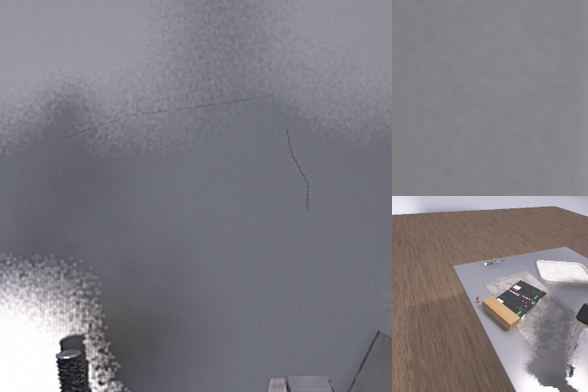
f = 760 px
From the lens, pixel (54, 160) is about 22.8 centimetres away.
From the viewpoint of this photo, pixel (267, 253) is 24.0 centimetres away.
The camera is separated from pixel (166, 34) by 23.2 centimetres.
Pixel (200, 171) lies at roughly 23.5 centimetres from the camera.
